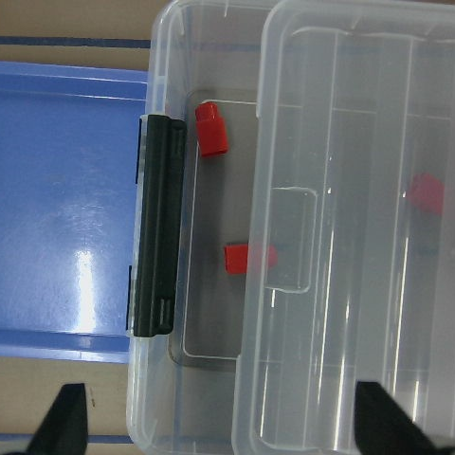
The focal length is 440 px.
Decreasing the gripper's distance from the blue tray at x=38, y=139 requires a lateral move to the left.
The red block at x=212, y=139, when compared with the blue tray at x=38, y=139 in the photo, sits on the right.
